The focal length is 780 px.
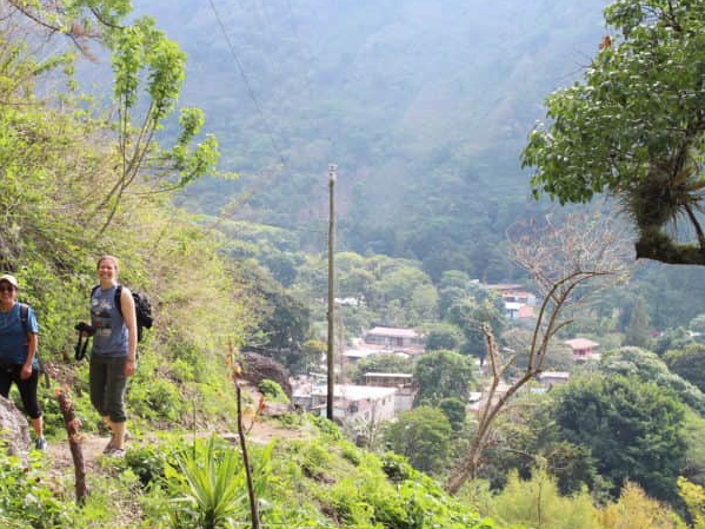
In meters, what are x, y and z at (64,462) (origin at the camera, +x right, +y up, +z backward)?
(-2.13, -1.46, -5.56)

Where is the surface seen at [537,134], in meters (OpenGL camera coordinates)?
(1.54, 1.08, -6.86)

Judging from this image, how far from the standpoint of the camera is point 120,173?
11.6m

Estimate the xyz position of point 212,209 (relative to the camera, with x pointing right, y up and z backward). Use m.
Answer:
(-7.46, 2.93, -41.22)

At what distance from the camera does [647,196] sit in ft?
21.3

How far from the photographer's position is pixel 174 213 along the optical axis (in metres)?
14.1

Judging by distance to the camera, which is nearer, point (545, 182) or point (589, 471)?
point (545, 182)

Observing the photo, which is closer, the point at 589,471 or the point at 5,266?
the point at 5,266

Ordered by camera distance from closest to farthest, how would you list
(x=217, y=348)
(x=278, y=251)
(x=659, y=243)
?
(x=659, y=243), (x=217, y=348), (x=278, y=251)

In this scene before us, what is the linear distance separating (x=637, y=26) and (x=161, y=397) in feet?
22.6

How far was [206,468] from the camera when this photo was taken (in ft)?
14.9

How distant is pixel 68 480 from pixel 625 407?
39183 mm

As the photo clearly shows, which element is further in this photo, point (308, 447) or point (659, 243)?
point (308, 447)

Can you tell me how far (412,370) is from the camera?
162ft

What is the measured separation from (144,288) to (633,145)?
792cm

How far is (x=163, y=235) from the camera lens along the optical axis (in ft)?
42.0

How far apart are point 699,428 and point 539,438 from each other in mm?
8391

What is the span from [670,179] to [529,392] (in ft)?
74.5

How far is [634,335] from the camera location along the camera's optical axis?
62388 mm

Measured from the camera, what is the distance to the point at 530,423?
39.5m

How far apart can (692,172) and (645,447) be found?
120ft

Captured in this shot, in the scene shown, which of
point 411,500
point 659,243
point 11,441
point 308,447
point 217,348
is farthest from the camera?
point 217,348

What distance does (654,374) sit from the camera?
4646cm
